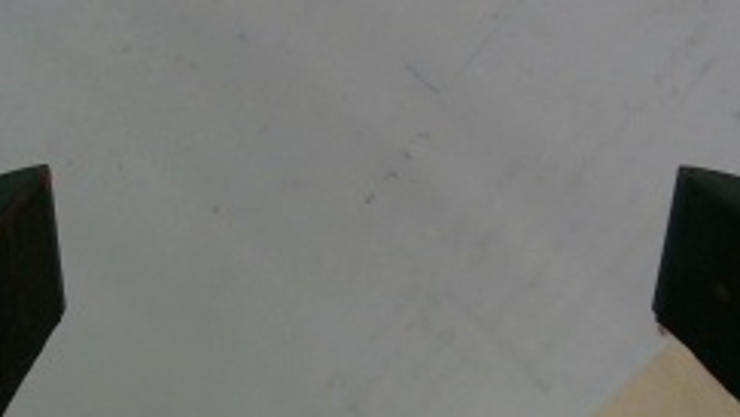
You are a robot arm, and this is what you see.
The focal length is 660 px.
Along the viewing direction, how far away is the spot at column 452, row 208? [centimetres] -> Depth: 22.7 cm.
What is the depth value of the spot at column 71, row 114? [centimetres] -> Maybe 21.8 cm.
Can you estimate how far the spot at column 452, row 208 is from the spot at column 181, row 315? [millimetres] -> Looks like 102 mm.
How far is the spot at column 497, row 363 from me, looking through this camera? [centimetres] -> Its depth is about 23.9 cm.
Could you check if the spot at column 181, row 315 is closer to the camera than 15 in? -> Yes
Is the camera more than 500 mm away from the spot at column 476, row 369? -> No
